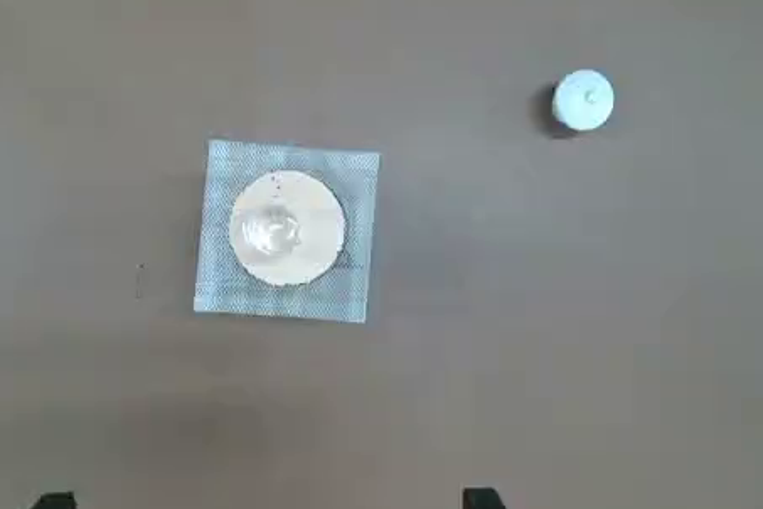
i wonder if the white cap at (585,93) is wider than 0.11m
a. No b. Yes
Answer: a
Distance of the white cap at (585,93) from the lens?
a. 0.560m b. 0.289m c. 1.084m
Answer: a
